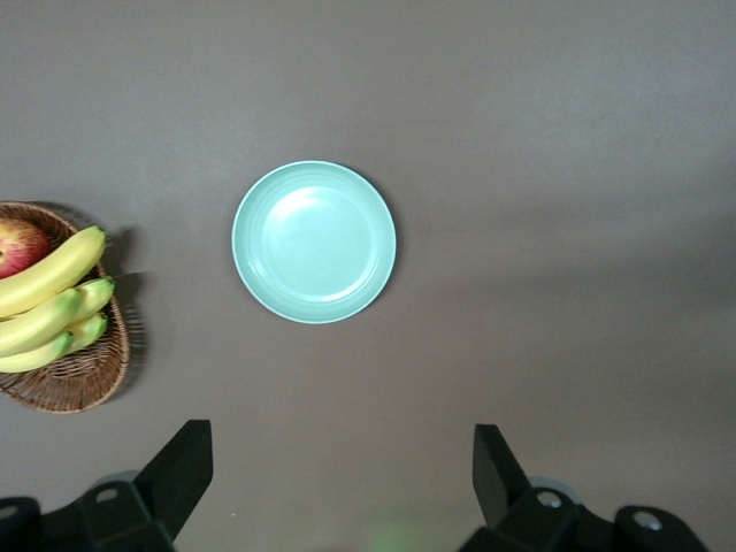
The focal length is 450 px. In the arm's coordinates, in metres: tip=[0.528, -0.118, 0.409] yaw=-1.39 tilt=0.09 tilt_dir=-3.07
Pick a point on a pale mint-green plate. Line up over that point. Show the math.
Pale mint-green plate: at (313, 229)
Where the gripper would land: (366, 273)
Gap right in the image ≈ -0.065 m
Gap up in the image ≈ 0.056 m
Image right, in the arm's axes = (cos(yaw), sin(yaw)) = (cos(-1.39), sin(-1.39)) = (0.180, -0.984)
Image up, in the arm's axes = (-sin(yaw), cos(yaw)) = (0.984, 0.180)
Move = gap right × image right + gap up × image up = -0.065 × (0.180, -0.984) + 0.056 × (0.984, 0.180) = (0.043, 0.074) m
Target = tip + move = (0.528, -0.118) + (0.043, 0.074) = (0.571, -0.044) m
Distance to move = √(0.043² + 0.074²) = 0.086 m
Already lined up (within 0.02 m)? 0.086 ≥ 0.02, so no
